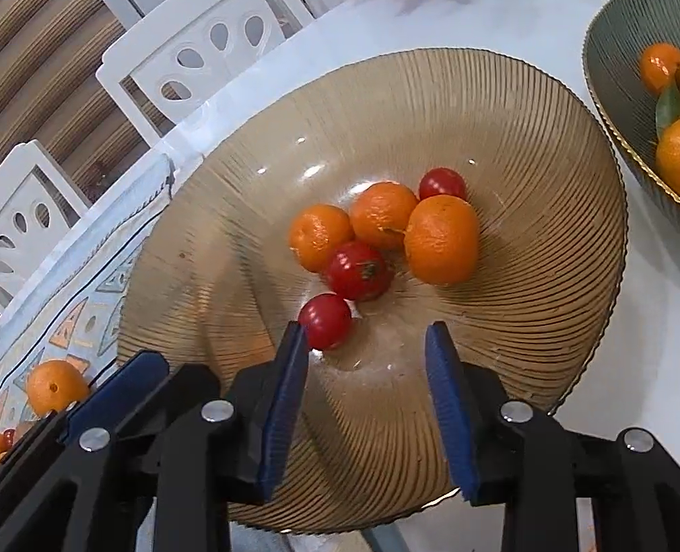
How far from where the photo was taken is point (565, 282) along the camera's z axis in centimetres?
16.1

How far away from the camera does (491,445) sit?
7.5 cm

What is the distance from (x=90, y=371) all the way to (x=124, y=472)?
0.318 m

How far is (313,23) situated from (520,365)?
608 millimetres

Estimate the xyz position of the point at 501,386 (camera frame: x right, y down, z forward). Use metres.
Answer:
(0.037, 0.026, 0.089)

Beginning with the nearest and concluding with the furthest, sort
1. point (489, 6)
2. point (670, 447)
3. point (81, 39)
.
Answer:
point (670, 447), point (489, 6), point (81, 39)

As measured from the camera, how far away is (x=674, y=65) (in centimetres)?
15.9

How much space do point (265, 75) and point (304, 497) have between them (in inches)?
20.75

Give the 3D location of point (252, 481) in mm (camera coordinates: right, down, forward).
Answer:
(-16, 38, 69)

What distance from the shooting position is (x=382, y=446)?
18.0cm

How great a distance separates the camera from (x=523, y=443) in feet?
0.228

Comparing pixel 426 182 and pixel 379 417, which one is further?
pixel 426 182

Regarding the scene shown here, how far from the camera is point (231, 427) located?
79mm

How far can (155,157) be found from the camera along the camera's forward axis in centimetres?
55.2

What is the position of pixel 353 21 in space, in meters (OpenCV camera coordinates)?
(0.016, -0.353, 0.501)

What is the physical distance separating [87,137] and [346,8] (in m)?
1.564

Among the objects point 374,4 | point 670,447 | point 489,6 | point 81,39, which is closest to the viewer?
point 670,447

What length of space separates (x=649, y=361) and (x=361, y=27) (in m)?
0.508

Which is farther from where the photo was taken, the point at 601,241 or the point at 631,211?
the point at 631,211

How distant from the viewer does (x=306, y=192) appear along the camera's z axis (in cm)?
29.5

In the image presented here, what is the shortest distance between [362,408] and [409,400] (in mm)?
25

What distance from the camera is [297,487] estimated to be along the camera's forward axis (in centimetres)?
16.3
